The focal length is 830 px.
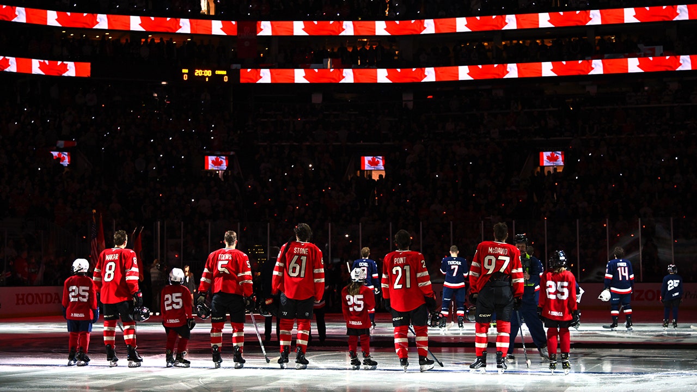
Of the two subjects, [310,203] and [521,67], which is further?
[521,67]

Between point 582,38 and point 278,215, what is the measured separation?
1748 centimetres

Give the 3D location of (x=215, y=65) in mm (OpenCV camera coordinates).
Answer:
(-6475, -6369, 40750)

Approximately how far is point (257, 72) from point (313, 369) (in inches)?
1154

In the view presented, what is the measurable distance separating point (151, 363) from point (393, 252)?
4.42 m

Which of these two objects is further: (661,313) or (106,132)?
(106,132)

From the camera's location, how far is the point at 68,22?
3862 centimetres

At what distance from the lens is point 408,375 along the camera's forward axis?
11.6 m

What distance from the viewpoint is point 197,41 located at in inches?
1705

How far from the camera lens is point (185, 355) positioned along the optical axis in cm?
1358

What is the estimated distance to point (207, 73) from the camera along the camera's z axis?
40594mm

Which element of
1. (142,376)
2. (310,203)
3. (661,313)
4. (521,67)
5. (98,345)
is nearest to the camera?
(142,376)

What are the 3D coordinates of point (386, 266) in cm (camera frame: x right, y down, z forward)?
(56, 103, 1216)

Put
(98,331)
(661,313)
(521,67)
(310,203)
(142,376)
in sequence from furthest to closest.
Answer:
(521,67), (310,203), (661,313), (98,331), (142,376)

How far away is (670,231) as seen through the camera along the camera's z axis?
27.3 metres

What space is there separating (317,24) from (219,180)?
11.4 metres

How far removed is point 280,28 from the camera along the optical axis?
40906 mm

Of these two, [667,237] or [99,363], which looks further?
[667,237]

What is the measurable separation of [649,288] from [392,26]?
18864 millimetres

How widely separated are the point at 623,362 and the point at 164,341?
9.51 m

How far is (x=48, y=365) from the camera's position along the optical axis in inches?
519

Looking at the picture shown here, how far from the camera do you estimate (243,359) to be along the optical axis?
12672 millimetres

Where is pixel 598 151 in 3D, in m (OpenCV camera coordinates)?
(10.04, -1.79, 33.56)
